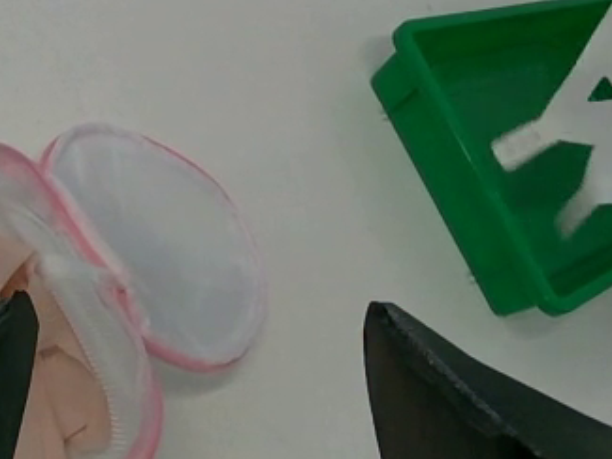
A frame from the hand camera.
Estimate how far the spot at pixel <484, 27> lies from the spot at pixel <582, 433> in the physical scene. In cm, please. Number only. 60.7
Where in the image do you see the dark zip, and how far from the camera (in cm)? Not in this picture.
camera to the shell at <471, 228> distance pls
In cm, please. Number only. Not found.
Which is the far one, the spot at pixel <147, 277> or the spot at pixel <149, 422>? spot at pixel <147, 277>
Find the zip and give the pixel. <121, 429>
